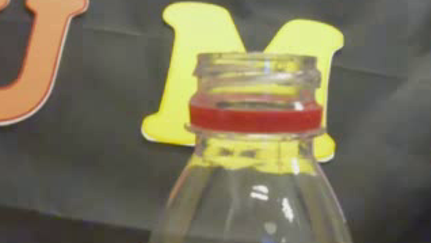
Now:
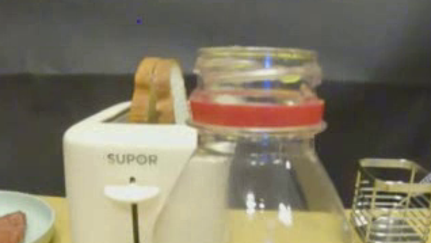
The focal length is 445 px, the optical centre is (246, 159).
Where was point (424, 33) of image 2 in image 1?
[382, 202]
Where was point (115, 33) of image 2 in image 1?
[117, 188]
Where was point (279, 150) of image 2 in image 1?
moved
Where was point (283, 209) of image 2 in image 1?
moved
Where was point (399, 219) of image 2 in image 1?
out of view
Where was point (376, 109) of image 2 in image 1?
out of view
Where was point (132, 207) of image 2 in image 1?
out of view
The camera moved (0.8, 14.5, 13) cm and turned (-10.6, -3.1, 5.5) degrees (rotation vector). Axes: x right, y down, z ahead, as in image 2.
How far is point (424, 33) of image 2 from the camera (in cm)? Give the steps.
In image 1: (382, 202)
Lens distortion: too large to triangulate
Estimated depth ≈ 62.9 cm
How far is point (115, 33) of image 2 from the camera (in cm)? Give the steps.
In image 1: (117, 188)
Lens distortion: too large to triangulate
Estimated depth ≈ 60.1 cm
